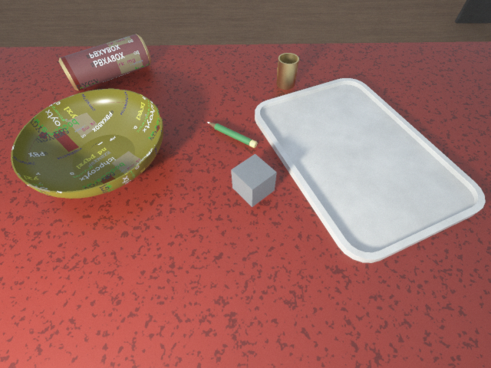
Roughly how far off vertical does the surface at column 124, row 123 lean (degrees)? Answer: 64
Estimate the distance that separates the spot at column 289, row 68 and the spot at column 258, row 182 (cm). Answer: 22.4
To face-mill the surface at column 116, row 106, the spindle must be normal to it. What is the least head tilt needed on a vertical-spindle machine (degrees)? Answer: 44
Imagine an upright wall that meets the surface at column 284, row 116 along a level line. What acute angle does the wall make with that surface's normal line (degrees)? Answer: 0
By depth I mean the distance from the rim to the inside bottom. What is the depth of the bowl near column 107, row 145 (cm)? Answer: 4.4
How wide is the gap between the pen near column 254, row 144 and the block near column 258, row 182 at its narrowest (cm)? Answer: 4.2
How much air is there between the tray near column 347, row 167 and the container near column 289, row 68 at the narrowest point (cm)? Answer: 2.1
